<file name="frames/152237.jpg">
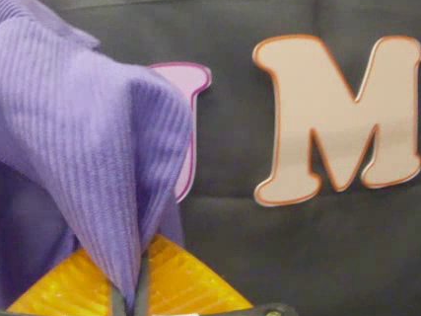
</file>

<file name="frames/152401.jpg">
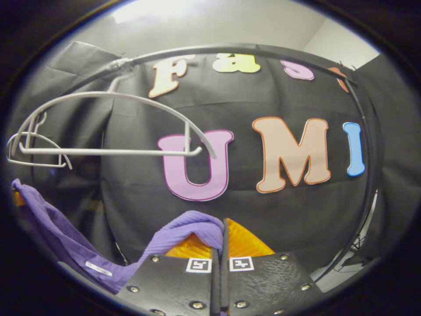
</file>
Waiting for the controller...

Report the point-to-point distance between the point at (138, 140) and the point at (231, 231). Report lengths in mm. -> 576
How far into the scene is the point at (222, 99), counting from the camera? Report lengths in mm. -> 528
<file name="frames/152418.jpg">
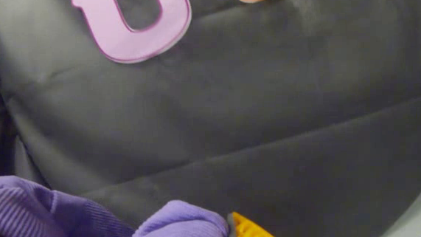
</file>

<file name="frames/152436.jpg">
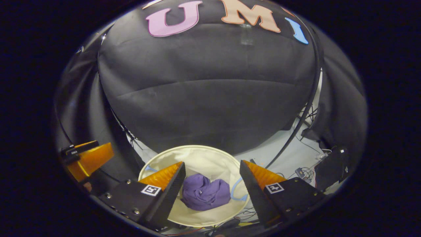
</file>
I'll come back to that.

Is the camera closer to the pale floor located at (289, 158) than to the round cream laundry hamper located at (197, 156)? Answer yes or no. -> no
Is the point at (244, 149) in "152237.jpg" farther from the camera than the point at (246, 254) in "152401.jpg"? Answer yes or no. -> yes
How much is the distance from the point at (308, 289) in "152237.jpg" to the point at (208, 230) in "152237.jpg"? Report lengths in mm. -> 243
